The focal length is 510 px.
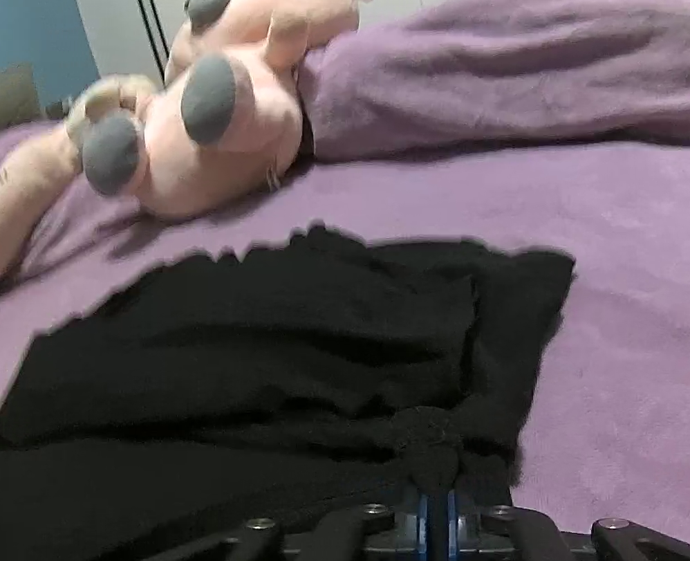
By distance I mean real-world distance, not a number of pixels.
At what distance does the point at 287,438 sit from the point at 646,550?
0.574 ft

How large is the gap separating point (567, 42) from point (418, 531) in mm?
501

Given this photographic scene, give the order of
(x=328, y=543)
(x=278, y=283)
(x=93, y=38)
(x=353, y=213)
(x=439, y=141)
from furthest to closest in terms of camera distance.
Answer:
(x=93, y=38)
(x=439, y=141)
(x=353, y=213)
(x=278, y=283)
(x=328, y=543)

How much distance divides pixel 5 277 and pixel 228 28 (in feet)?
1.828

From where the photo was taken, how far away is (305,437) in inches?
8.60

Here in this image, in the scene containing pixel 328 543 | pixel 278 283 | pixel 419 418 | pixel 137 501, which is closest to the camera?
pixel 328 543

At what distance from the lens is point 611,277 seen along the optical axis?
0.260 meters

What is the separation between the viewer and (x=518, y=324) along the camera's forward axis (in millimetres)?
234

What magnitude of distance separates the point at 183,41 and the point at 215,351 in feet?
2.051

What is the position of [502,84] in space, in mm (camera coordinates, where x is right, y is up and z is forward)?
(152, 208, 492)

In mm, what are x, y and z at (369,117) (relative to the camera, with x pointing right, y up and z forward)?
(23, 188, 573)

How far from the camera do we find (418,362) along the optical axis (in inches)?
8.76

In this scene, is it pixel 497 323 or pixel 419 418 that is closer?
pixel 419 418

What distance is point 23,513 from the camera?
239mm

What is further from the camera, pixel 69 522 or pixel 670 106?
pixel 670 106

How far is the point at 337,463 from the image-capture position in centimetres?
20.5

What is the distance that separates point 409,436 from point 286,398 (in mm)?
82

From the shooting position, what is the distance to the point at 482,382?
0.203 meters

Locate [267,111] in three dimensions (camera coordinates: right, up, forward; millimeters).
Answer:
(-94, 198, 577)

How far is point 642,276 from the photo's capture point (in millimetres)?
253

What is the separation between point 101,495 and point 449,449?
0.186 metres

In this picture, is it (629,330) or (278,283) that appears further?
(278,283)

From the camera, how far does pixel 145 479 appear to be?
9.16 inches
